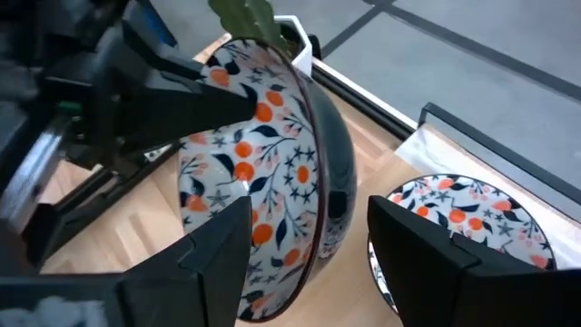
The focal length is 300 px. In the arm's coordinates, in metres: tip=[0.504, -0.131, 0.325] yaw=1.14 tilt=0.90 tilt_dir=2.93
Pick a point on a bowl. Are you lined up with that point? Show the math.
Bowl: pixel (457, 200)
Where the gripper would land if lowered straight down: (355, 281)
Gap right in the picture: about 0.084 m
Gap up in the picture: about 0.047 m
Picture right, in the arm's axes = (cos(yaw), sin(yaw)) = (cos(1.14), sin(1.14)) = (0.418, 0.909)
Picture up, in the arm's axes = (-sin(yaw), cos(yaw)) = (-0.909, 0.418)
Move = gap right * picture right + gap up * picture up = 0.084 * (0.418, 0.909) + 0.047 * (-0.909, 0.418) = (-0.008, 0.096) m
Goal = tip + move = (0.504, -0.131) + (-0.008, 0.096) = (0.496, -0.035) m
Length of the move = sqrt((-0.008)^2 + 0.096^2) = 0.096 m
Lined up (within 0.02 m)? 0.096 >= 0.02, so no
